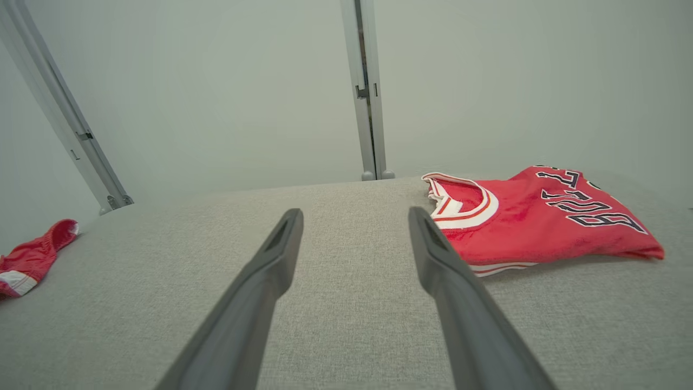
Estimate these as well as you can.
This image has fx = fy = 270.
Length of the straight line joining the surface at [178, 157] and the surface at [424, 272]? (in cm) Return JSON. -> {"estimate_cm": 107.1}
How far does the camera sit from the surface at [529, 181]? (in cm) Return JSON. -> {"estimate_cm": 34.5}
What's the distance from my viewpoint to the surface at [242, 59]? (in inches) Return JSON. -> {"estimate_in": 30.1}
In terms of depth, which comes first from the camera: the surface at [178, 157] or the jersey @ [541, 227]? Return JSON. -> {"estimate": "jersey @ [541, 227]"}
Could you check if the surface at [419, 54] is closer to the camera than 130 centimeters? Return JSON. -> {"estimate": true}
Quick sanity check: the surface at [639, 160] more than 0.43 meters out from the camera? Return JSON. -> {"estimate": true}
